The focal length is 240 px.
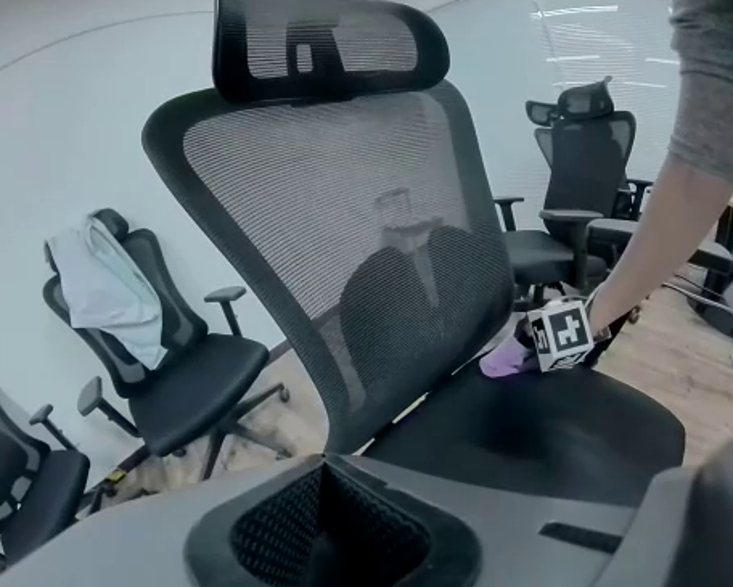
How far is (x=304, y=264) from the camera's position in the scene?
268 millimetres

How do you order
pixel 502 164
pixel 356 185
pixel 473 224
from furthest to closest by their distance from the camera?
1. pixel 502 164
2. pixel 473 224
3. pixel 356 185

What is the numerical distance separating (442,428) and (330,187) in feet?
1.377

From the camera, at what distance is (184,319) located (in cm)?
84.0

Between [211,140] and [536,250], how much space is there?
3.802 feet

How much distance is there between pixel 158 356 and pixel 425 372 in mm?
960

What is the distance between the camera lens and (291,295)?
255mm

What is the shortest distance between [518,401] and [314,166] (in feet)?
1.634

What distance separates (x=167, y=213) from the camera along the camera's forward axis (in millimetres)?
859

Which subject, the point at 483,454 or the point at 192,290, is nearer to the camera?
the point at 483,454

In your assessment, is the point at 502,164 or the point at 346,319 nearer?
the point at 346,319

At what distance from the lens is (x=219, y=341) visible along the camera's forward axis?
33.45 inches

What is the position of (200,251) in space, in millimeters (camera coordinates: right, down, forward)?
(-767, -224, 986)

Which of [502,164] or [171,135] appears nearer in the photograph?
[171,135]

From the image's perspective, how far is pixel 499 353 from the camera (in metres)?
0.460

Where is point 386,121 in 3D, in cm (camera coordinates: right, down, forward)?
(3.7, -25.5, 33.7)

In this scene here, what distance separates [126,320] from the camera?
0.618m

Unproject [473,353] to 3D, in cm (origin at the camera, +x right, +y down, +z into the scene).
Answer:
(21.4, 11.2, 46.4)

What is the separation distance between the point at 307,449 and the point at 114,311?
919 millimetres

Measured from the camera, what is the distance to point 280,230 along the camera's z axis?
25.5 centimetres

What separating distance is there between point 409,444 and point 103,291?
1062mm

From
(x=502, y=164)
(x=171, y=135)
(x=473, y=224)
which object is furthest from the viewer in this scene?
(x=502, y=164)

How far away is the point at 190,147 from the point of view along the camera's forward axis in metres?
0.205
